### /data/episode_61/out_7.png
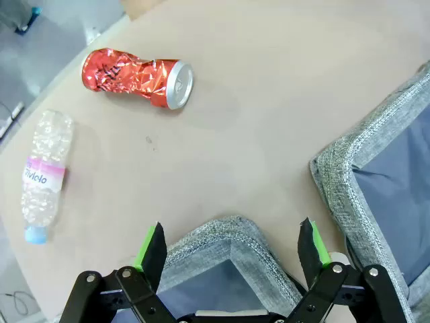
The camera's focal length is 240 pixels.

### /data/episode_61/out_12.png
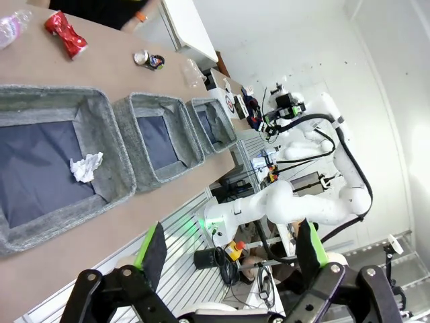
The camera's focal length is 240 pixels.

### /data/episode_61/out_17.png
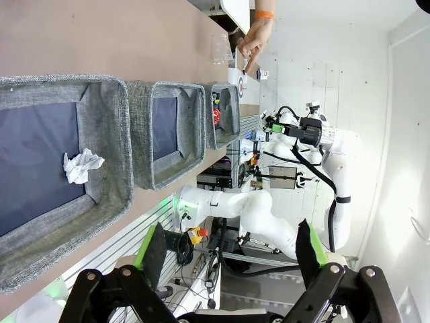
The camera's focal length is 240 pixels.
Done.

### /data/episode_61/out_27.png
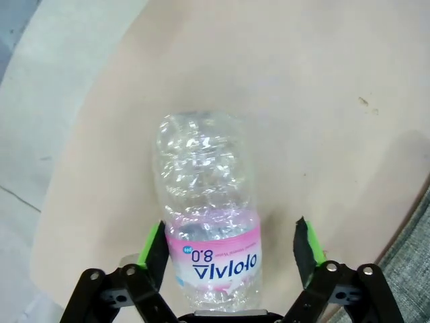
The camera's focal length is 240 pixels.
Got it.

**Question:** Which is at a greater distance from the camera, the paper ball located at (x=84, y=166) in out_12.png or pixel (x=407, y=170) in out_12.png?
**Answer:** pixel (x=407, y=170) in out_12.png

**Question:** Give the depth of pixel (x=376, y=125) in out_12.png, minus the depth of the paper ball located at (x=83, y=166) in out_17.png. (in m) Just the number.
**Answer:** 2.599

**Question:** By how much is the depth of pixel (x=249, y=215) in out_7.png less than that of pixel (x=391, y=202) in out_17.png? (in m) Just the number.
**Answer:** 2.378

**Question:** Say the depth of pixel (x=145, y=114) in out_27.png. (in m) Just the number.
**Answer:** 0.156

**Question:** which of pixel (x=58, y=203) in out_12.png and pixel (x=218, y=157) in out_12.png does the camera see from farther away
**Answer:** pixel (x=218, y=157) in out_12.png

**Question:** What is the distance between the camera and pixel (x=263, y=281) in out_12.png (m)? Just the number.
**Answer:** 1.168

